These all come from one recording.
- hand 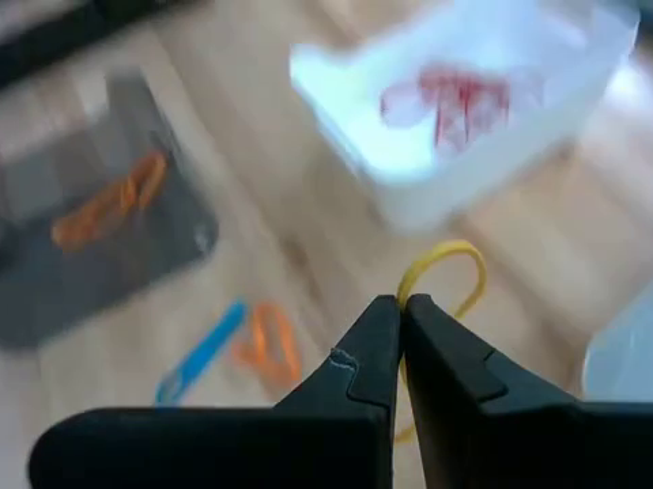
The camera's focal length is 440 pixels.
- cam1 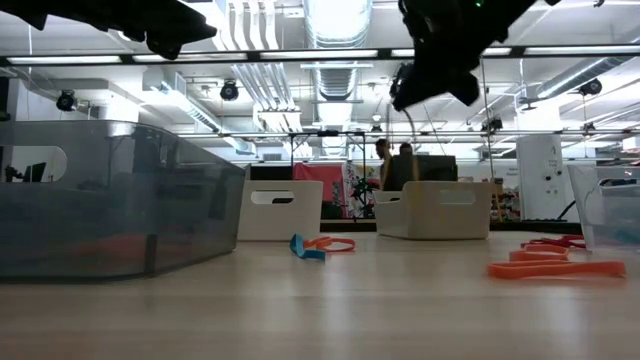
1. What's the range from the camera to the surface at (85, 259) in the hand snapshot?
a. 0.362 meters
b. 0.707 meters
a
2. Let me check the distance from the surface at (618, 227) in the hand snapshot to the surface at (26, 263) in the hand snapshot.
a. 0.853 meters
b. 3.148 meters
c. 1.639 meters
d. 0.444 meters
d
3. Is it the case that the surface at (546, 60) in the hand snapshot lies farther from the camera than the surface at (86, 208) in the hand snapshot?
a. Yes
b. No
b
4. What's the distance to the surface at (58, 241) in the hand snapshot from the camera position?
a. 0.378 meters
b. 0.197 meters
a
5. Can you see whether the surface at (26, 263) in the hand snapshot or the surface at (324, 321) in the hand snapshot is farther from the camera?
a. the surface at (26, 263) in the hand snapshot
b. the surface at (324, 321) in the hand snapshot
a
